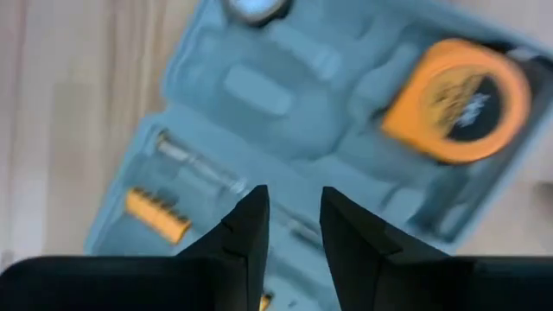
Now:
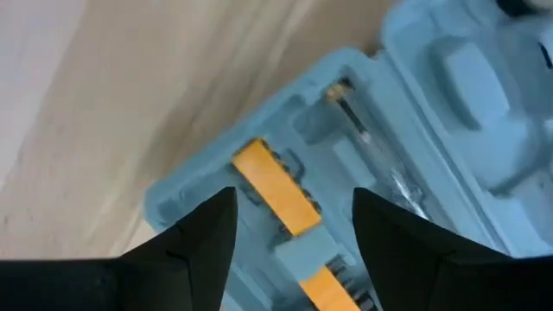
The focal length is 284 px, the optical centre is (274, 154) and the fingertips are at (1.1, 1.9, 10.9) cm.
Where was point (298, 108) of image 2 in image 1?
[147, 160]
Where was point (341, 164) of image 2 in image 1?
[190, 185]
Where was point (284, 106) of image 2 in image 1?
[133, 164]
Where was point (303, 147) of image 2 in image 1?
[168, 183]
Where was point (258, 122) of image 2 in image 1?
[123, 179]
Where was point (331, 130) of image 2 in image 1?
[175, 165]
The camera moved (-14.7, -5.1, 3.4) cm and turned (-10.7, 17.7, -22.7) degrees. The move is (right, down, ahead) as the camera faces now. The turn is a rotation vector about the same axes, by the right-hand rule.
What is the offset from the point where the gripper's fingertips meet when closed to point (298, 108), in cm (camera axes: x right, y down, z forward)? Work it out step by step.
In image 1: (147, 160)
Lens distortion: small
Without the rotation = (147, 160) rotated by (10.7, -17.7, 22.7) degrees = (37, 19)
Parallax in x = 37 - 298 = -261 px
Pixels from centre = 37 - 274 = -237 px
Depth = (focal length × move right - pixels from centre × move ahead) / parallax = (284 × (-14.7) - (-237) × 3.4) / (-261) = (-4174.8 - (-805.8)) / (-261) = -3369 / (-261) = 12.9 cm
Right of the camera = (x - centre x) × depth / focal length = (298 - 274) × 12.9 / 284 = 1.1 cm
Down from the camera = (y - centre y) × depth / focal length = (108 - 154) × 12.9 / 284 = -2.1 cm
From the fingertips = (right, down, depth) - fingertips = (1.1, -2.1, 12.9) - (1.1, 1.9, 10.9) = (0.0, -4.0, 2.0) cm
Is that point where the fingertips would close? no
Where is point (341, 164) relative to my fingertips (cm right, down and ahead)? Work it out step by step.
In image 1: (190, 185)
Lens distortion: small
Without the rotation = (190, 185) rotated by (10.7, -17.7, 22.7) degrees = (87, 73)
Parallax in x = 87 - 341 = -254 px
Pixels from centre = 87 - 274 = -187 px
Depth = (focal length × move right - pixels from centre × move ahead) / parallax = (284 × (-14.7) - (-187) × 3.4) / (-254) = (-4174.8 - (-635.8)) / (-254) = -3539 / (-254) = 13.9 cm
Right of the camera = (x - centre x) × depth / focal length = (341 - 274) × 13.9 / 284 = 3.3 cm
Down from the camera = (y - centre y) × depth / focal length = (164 - 154) × 13.9 / 284 = 0.5 cm
From the fingertips = (right, down, depth) - fingertips = (3.3, 0.5, 13.9) - (1.1, 1.9, 10.9) = (2.2, -1.4, 3.0) cm
Is that point where the fingertips would close? no
